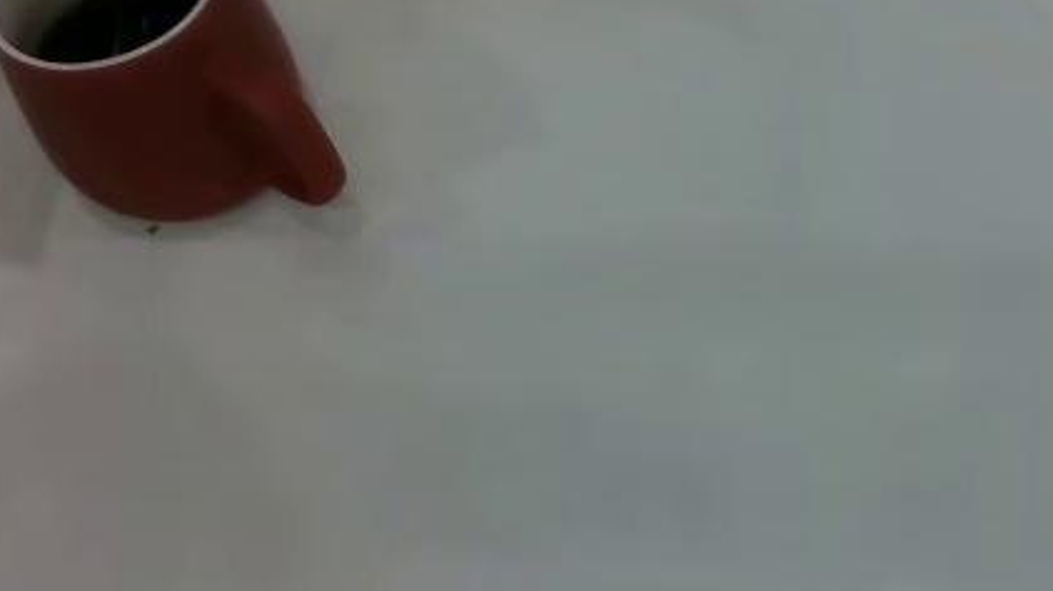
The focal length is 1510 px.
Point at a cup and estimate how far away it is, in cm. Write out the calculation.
Location: (138, 108)
Endpoints: (36, 136), (275, 17)
Size in pixels = sqrt((275 - 36)^2 + (136 - 17)^2) = 267 px
Real size: about 9.5 cm
Distance = focal length * real size / size in pixels = 1510 * 9.5 / 267 = 53.7 cm
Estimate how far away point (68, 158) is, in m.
0.555
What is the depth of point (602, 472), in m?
0.526
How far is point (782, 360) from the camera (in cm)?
54.7
